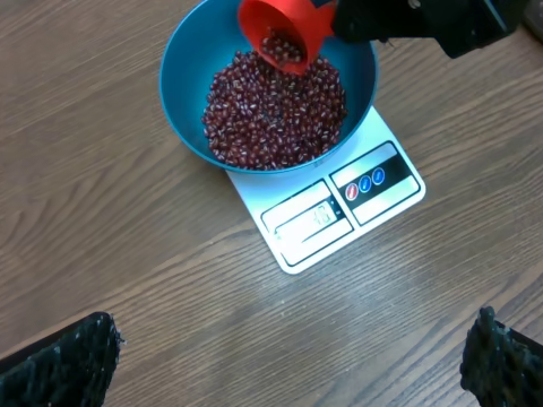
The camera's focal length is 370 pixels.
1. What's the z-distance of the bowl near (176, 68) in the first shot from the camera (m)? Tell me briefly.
Depth: 0.304m.
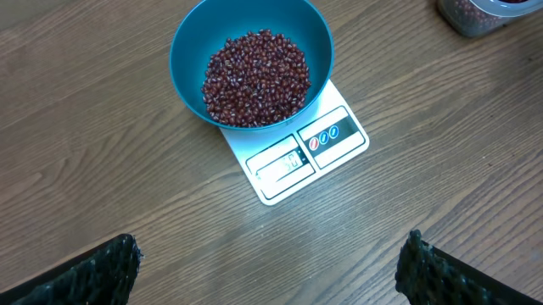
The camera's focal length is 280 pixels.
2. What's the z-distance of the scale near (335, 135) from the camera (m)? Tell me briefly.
0.338m from the camera.
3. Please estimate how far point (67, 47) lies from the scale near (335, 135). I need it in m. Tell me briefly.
~0.420m
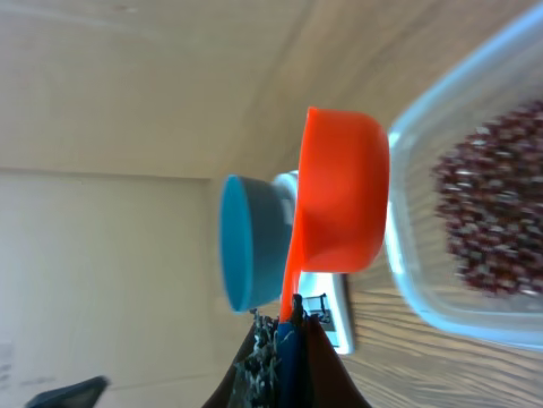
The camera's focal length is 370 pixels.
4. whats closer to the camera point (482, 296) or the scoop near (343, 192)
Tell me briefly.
The scoop near (343, 192) is the nearer one.
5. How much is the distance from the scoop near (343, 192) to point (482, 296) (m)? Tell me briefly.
My estimate is 0.126m.
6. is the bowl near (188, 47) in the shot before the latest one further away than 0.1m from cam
Yes.
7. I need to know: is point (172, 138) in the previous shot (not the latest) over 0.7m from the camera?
No.
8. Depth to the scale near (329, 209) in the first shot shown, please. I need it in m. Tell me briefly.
Looks like 0.332m.
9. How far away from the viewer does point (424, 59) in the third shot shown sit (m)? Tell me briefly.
About 0.280m.
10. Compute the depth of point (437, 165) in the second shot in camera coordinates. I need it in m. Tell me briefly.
Maybe 0.340m.
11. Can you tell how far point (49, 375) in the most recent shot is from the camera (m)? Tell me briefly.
Depth: 1.042m.
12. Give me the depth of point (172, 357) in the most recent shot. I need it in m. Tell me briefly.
About 1.139m.
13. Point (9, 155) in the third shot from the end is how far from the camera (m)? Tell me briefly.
Roughly 0.410m from the viewpoint.
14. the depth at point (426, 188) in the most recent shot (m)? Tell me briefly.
Approximately 0.210m.
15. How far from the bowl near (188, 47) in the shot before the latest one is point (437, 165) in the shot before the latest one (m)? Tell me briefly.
They're about 0.328m apart.
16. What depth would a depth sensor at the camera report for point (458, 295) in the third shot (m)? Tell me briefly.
It's 0.187m away.
